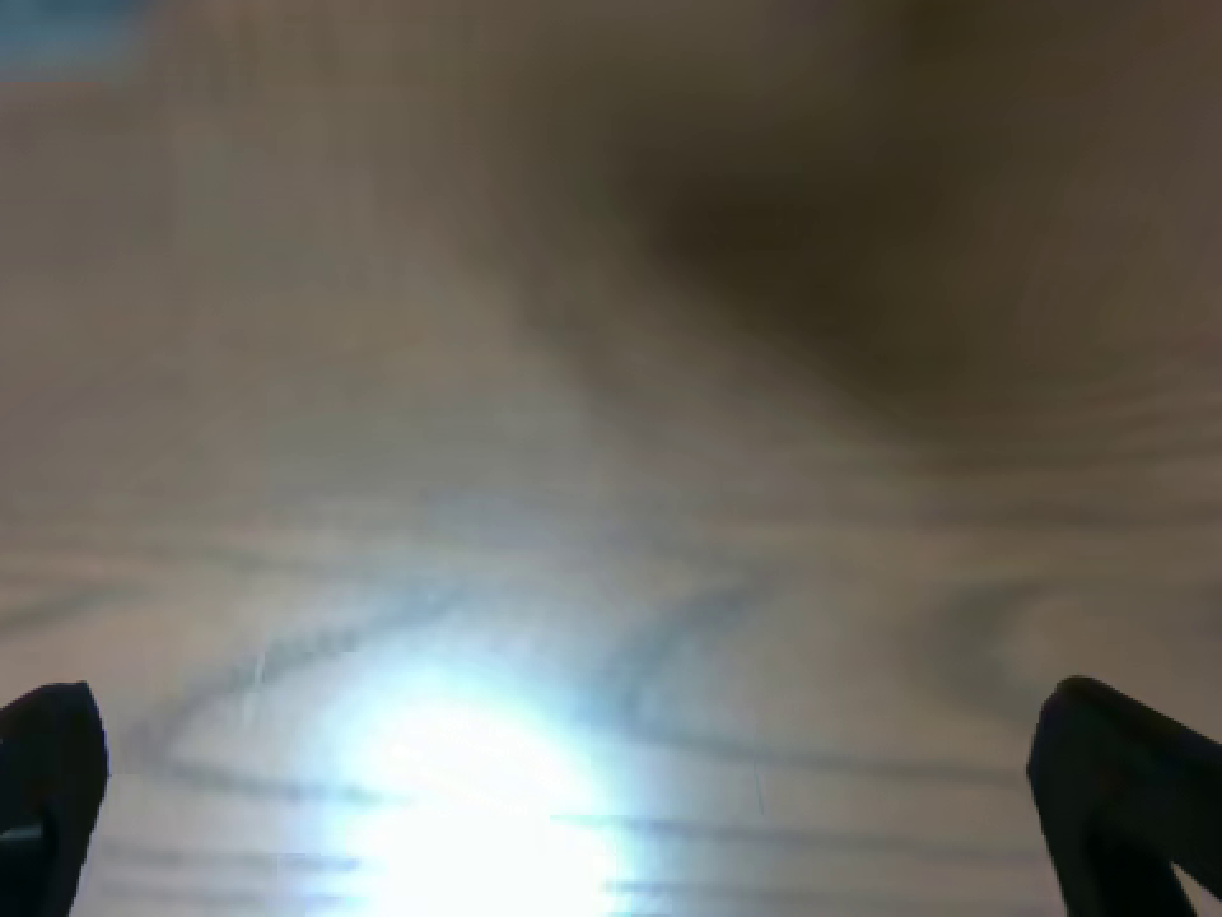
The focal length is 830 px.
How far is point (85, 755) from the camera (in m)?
0.092
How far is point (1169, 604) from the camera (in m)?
0.225
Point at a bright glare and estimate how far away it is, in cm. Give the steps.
Location: (474, 852)
Edges: (375, 810), (591, 810)
Size in pixels = 591 − 375 = 216 px
True size ≈ 6.3 cm
Depth = focal length × true size / size in pixels = 830 × 6.3 / 216 = 24.2 cm
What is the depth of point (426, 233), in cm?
23.7
